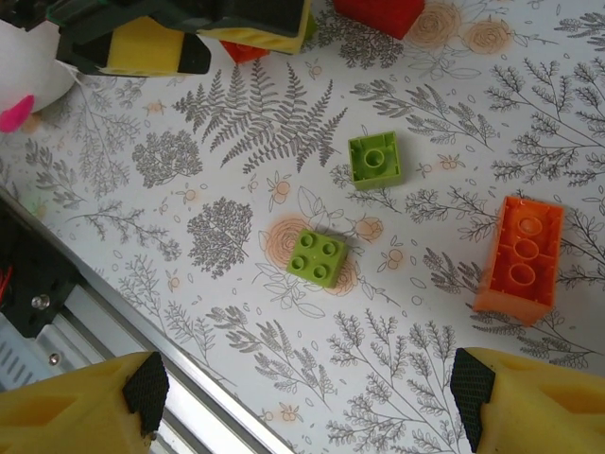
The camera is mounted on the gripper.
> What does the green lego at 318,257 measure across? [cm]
3.3
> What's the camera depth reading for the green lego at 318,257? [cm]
24.4
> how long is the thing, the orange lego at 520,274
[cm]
6.9
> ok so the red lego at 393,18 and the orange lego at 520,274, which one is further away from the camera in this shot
red lego
